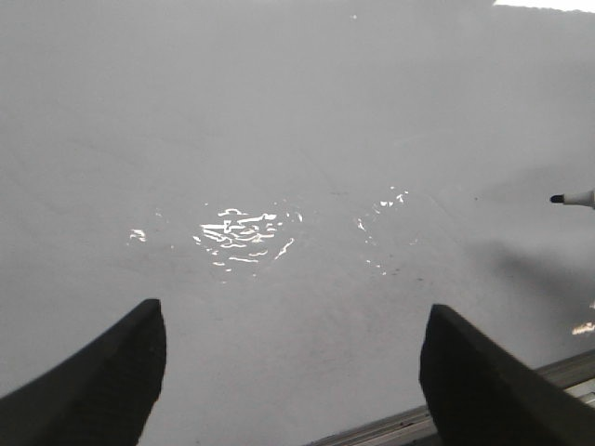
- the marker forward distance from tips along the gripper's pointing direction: 15.3 centimetres
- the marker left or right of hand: right
